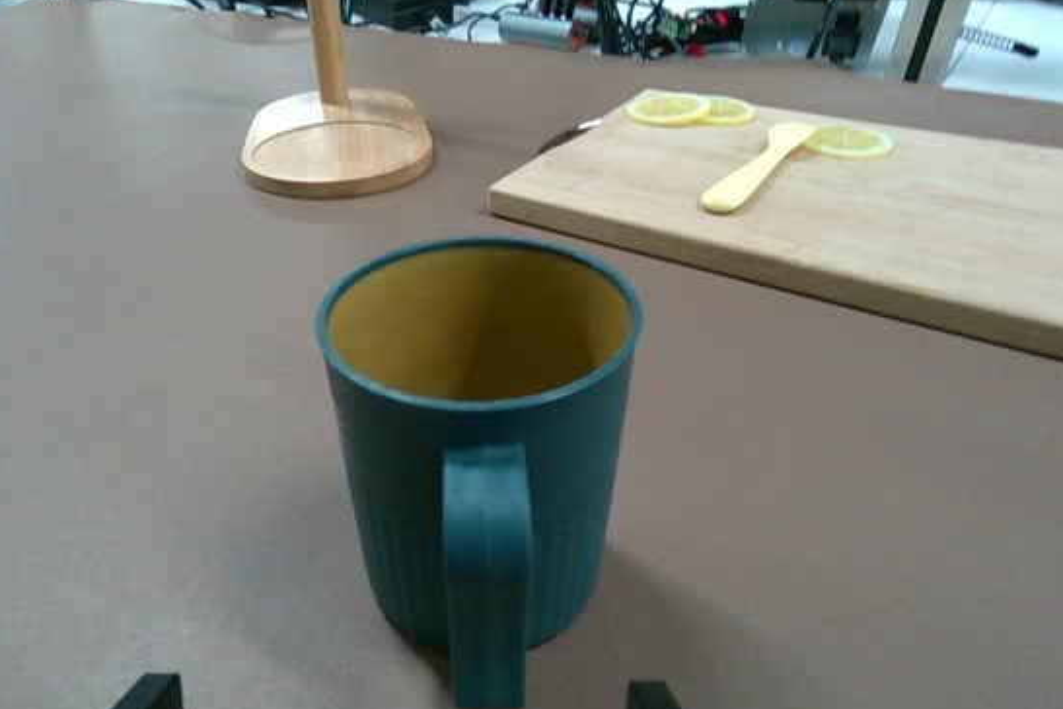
What width must the gripper clear to close on the cup?
approximately 7.1 cm
Let me know the depth of the cup.
approximately 16.3 cm
How far does the cup extend at its longest?
approximately 12.0 cm
